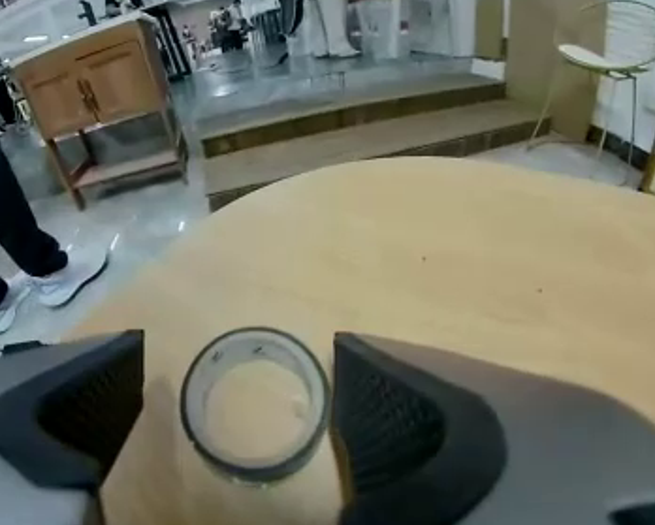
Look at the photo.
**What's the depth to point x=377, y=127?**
Around 49 inches.

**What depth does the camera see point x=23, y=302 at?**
24 inches, roughly.

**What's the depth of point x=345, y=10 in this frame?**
It's 67 inches away.

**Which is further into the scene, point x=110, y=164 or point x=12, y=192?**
That's point x=110, y=164.

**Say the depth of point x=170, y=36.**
Approximately 70 inches.

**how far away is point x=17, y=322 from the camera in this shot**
Roughly 22 inches from the viewpoint.

